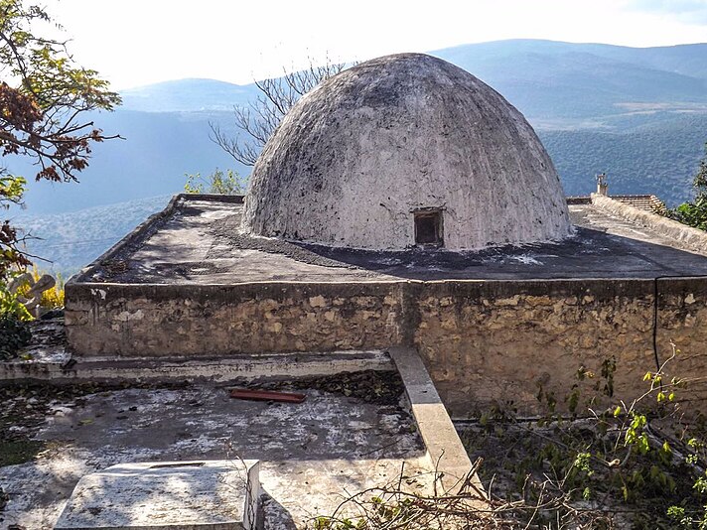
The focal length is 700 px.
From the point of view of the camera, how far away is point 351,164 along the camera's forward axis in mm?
9735

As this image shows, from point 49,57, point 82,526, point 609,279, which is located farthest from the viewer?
point 49,57

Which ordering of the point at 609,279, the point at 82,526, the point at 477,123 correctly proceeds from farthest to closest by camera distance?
the point at 477,123 → the point at 609,279 → the point at 82,526

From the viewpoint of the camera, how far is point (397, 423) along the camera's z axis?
20.1ft

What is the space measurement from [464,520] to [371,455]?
141 centimetres

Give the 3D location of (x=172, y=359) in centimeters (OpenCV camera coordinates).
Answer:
(-191, 100, 738)

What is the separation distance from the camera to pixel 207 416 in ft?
20.8

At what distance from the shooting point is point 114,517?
157 inches

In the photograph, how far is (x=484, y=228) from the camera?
967 cm

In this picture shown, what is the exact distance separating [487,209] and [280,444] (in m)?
5.09

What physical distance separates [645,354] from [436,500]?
14.9 ft

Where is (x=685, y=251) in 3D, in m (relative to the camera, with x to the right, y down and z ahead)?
(4.67, -0.19, 9.82)

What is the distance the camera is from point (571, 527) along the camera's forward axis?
5.88 metres

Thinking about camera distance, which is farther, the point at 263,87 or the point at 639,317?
the point at 263,87

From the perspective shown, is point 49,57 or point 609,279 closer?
point 609,279

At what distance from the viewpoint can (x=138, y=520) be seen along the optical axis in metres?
3.94

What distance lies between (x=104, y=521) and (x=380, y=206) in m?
6.30

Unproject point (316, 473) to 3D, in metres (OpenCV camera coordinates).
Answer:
(-0.28, 1.59, 5.33)

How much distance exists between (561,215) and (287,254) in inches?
167

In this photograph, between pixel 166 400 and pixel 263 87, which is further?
pixel 263 87

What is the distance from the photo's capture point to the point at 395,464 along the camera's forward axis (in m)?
5.42

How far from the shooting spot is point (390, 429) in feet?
19.8

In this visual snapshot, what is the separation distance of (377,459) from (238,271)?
381cm
